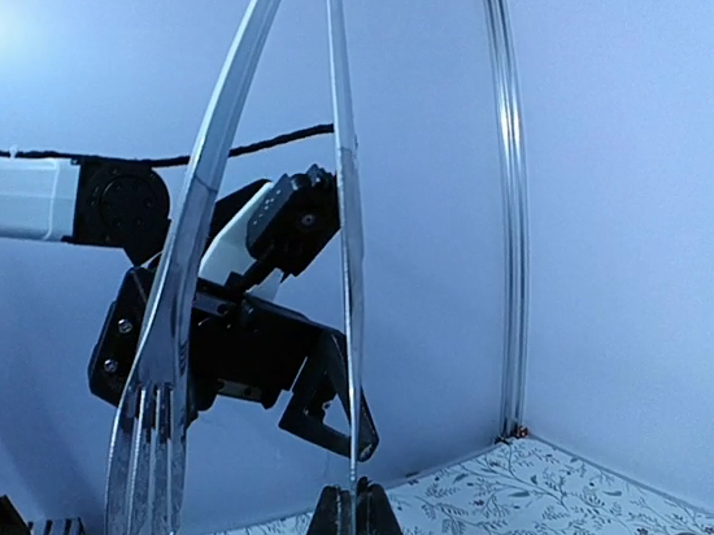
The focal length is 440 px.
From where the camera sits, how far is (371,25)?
59.2 cm

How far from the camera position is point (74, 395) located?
0.459 meters

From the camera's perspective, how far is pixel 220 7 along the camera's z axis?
0.496 meters

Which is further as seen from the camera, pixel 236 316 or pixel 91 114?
pixel 91 114

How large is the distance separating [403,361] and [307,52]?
0.465 metres

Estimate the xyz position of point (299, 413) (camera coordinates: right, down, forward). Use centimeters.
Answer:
(-3.4, 8.5, 24.8)

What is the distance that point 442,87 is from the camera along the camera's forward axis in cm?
65.2

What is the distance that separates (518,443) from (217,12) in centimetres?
79.2

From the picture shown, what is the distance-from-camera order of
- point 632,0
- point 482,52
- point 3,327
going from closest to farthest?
1. point 3,327
2. point 632,0
3. point 482,52

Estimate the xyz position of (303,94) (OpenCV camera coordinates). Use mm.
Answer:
(-71, -230, 556)

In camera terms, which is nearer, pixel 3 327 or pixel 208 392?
pixel 208 392

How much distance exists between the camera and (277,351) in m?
0.245

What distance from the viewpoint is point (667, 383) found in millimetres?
481

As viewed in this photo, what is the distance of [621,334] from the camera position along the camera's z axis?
0.553 meters

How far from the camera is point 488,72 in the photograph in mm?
693

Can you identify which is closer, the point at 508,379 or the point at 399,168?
the point at 399,168

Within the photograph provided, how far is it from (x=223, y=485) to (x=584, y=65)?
0.803 m

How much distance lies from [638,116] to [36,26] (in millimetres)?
793

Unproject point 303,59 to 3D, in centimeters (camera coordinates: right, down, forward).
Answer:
(-7.2, -28.2, 55.2)

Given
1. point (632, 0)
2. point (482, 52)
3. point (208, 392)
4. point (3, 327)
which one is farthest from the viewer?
point (482, 52)

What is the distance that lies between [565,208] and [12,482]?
89.8 cm

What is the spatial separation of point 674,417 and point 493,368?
33.0cm

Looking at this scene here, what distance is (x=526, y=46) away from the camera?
0.656 meters
